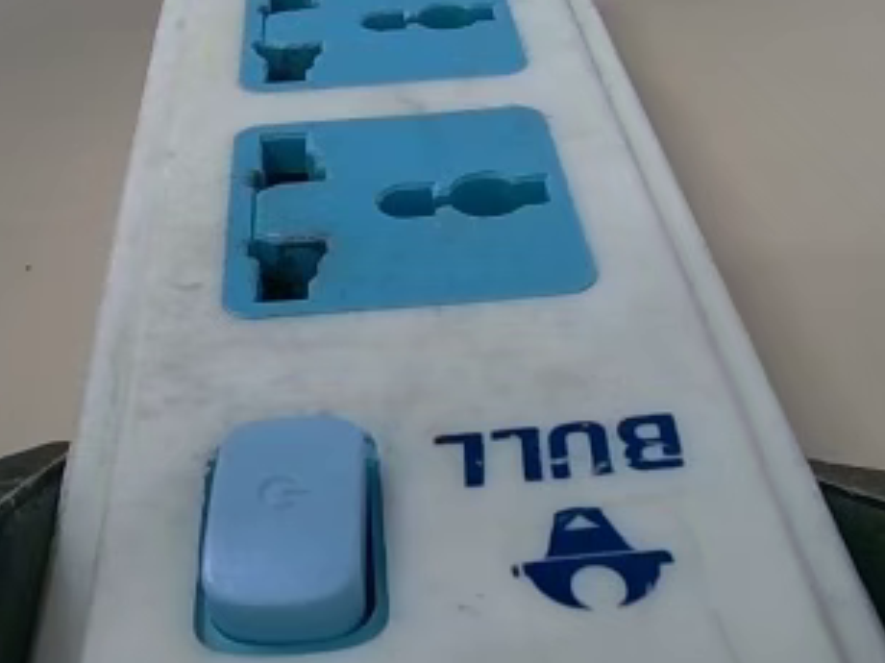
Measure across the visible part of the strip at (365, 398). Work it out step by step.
Physical size ≈ 5.3 cm
Opposite edges: (102, 347), (810, 484)
Apparent size = √((810 − 102)² + (484 − 347)²) = 721 px
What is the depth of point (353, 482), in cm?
7.4
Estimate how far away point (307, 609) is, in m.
0.068
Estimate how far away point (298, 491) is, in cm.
7.4
